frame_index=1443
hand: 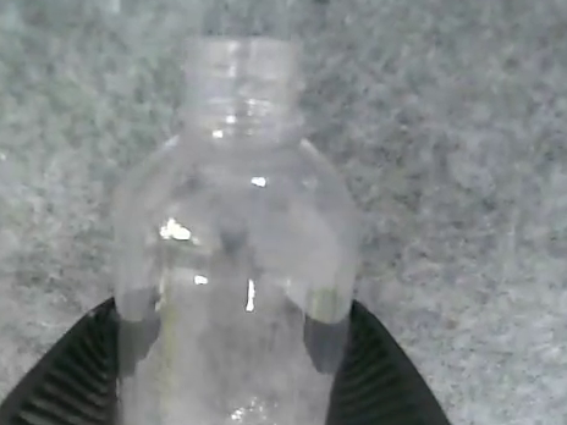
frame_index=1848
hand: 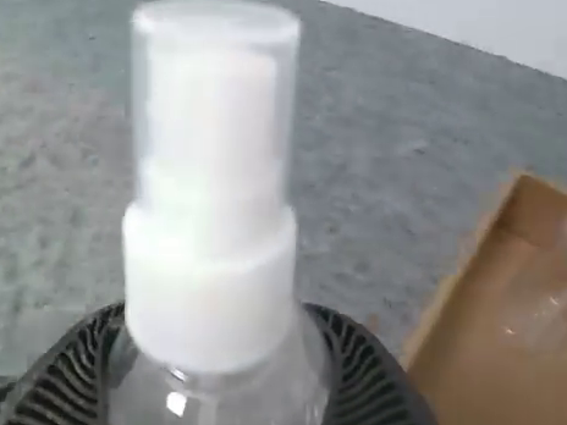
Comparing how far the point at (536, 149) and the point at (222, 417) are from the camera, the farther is the point at (536, 149).
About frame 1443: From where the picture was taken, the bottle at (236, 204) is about 11.0 cm away.
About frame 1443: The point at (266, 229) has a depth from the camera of 11.2 cm.
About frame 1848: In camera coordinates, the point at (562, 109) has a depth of 51.7 cm.
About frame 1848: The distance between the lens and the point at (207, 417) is 9.8 cm.
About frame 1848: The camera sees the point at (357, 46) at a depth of 56.0 cm.
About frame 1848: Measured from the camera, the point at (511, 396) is 33.2 cm away.
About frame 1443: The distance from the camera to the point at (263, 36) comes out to 10.8 cm.
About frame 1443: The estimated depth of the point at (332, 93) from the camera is 11.4 cm.
